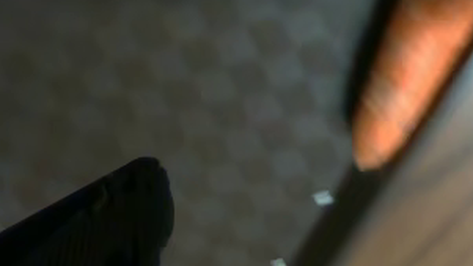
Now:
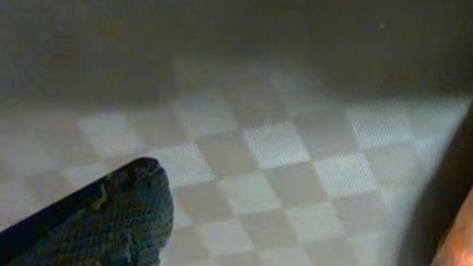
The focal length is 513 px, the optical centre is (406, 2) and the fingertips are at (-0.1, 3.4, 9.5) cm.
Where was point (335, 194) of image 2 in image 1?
[299, 45]
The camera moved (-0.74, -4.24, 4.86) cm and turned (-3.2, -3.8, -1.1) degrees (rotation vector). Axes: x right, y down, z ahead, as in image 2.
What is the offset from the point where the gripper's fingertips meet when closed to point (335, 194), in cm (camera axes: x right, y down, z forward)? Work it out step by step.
Match in image 1: (299, 45)
Lens distortion: small
Corrected for the turn = (299, 45) rotated by (3.2, 3.8, 1.1) degrees = (334, 14)
Disparity in y = 14 - 194 = -180 px
Pixels from centre = 14 - 2 = 12 px
Depth = (focal length * move down - pixels from centre * move ahead) / disparity = (513 * (-4.24) - 12 * 4.86) / (-180) = (-2175.12 - 58.32) / (-180) = -2233.44 / (-180) = 12.4 cm
Right of the camera = (x - centre x) * depth / focal length = (335 - 406) * 12.4 / 513 = -1.7 cm
Down from the camera = (y - centre y) * depth / focal length = (194 - 2) * 12.4 / 513 = 4.6 cm
Offset = (right, down, depth) - fingertips = (-1.7, 4.6, 12.4) - (-0.1, 3.4, 9.5) = (-1.6, 1.2, 2.9) cm
Between the fingers? no
